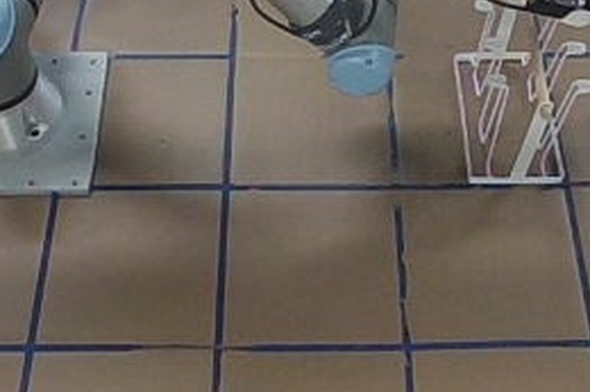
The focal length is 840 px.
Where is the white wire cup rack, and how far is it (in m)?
(509, 137), 1.207 m
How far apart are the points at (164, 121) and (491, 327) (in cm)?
55.7
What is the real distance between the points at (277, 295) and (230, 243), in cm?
10.4
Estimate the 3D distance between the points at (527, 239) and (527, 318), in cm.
11.9
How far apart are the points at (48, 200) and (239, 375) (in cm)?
37.8
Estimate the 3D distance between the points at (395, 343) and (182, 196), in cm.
36.5
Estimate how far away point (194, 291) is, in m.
1.104
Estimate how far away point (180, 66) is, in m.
1.294
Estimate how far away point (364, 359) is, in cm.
105.4
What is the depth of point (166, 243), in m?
1.141
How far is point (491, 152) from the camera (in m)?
1.181
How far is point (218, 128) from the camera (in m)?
1.233
